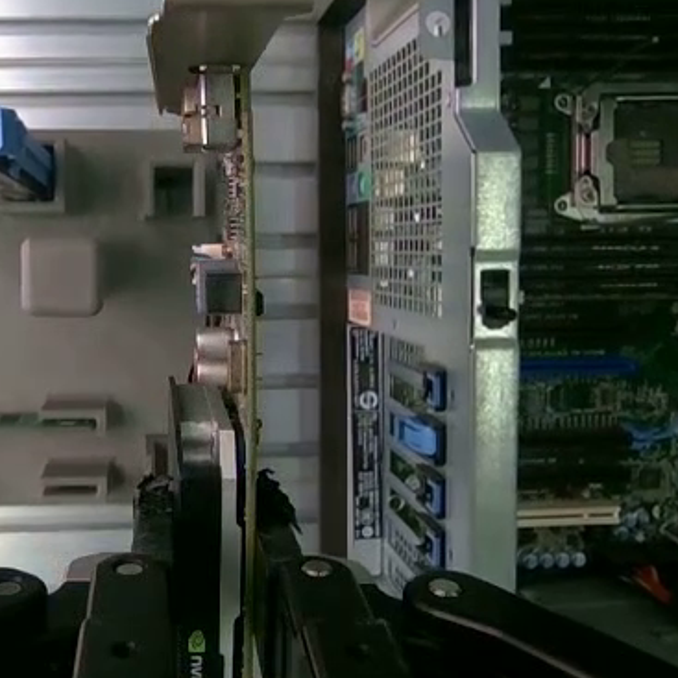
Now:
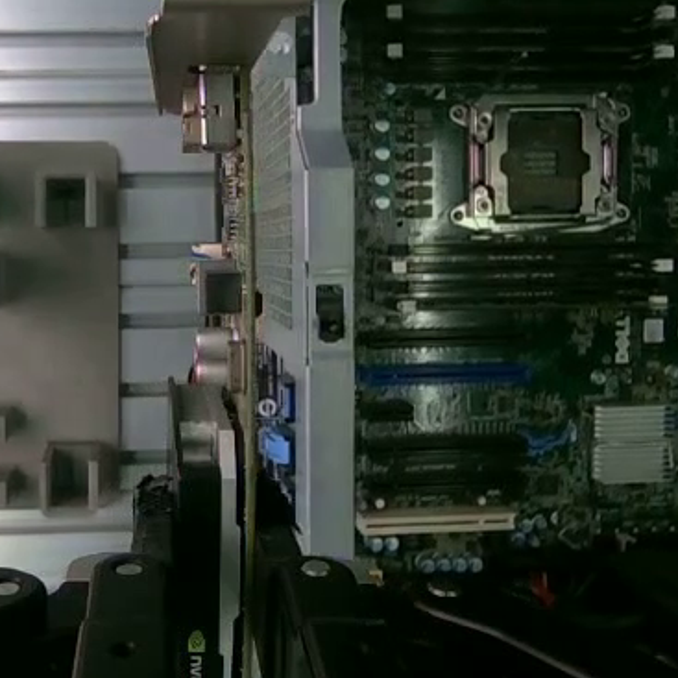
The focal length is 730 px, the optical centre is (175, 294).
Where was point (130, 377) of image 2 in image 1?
hidden
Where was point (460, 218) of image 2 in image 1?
[565, 208]
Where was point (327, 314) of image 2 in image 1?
[493, 300]
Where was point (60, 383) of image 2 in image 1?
[156, 375]
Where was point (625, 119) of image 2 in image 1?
out of view
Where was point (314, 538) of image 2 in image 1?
[477, 529]
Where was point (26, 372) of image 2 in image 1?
[122, 364]
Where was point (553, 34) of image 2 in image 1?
[659, 21]
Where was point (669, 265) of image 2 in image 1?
out of view
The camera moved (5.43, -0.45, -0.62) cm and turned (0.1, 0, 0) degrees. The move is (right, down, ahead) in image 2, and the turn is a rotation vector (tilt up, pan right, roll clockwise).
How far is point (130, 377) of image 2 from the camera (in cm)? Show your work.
In image 1: hidden, so can't triangulate
Estimated depth ≈ 41.9 cm
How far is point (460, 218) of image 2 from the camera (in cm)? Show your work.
In image 1: (565, 208)
Lens distortion: small
Corrected for the turn = (565, 208) rotated by (-0.1, 0, 0) degrees = (565, 209)
Shift in x = 565 - 460 = 105 px
Pixels from centre = 565 - 175 = 390 px
Depth = (focal length × move right - pixels from centre × move ahead) / shift = (730 × 5.43 - 390 × (-0.62)) / 105 = (3963.9 - (-241.8)) / 105 = 4205.7 / 105 = 40.1 cm
